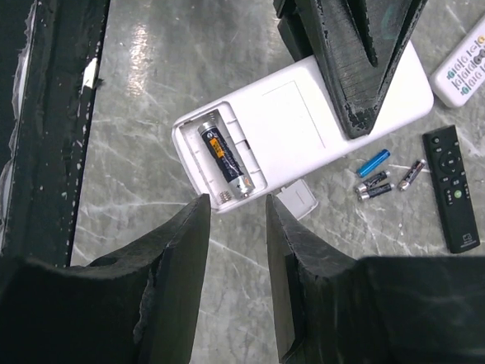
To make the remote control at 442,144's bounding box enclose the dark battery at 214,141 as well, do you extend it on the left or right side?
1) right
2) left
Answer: 2
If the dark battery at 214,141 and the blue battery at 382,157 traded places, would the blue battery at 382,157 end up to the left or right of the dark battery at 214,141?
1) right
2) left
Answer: 2
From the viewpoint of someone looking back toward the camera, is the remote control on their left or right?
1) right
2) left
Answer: 2
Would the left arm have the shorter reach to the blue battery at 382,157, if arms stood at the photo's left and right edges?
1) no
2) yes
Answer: 1
